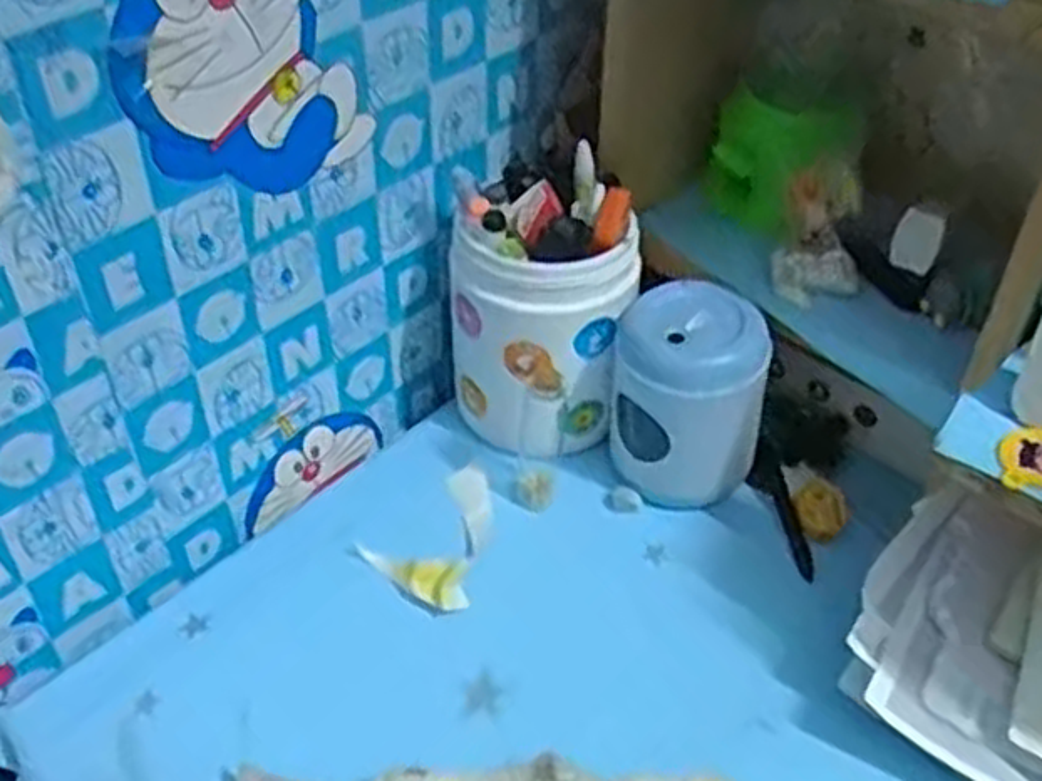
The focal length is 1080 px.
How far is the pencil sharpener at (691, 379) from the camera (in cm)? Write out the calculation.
Edges: (691, 279), (691, 508)
Real size: about 11.4 cm
Size in pixels = 508 - 279 = 229 px
Distance = focal length * real size / size in pixels = 1080 * 11.4 / 229 = 53.8 cm
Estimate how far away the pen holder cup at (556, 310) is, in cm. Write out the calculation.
Edges: (581, 139), (579, 452)
Real size: about 16.0 cm
Size in pixels = sqrt((581 - 579)^2 + (452 - 139)^2) = 313 px
Distance = focal length * real size / size in pixels = 1080 * 16.0 / 313 = 55.2 cm
